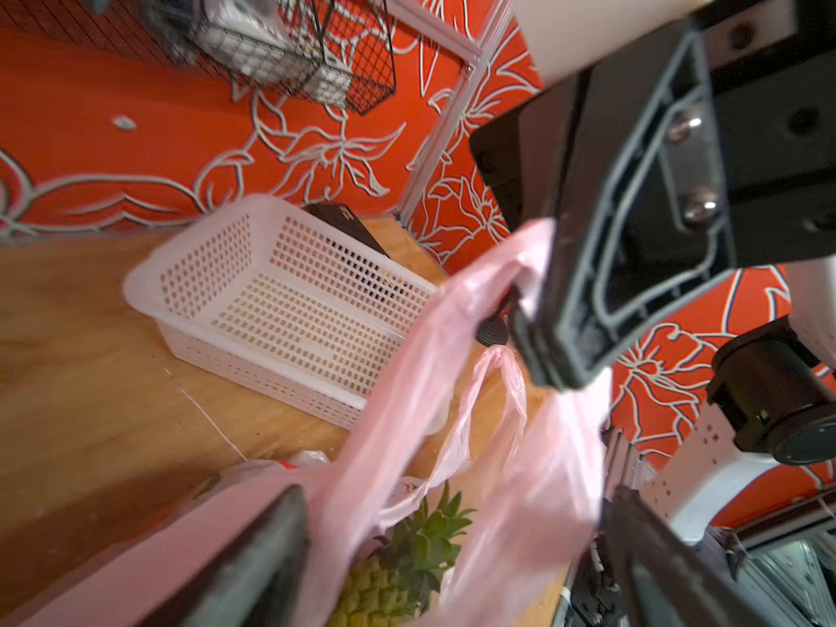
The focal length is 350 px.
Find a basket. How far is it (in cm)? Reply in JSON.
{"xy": [275, 303], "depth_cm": 52.1}
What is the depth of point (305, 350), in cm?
49.7
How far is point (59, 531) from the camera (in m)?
0.274
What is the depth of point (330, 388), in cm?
36.1
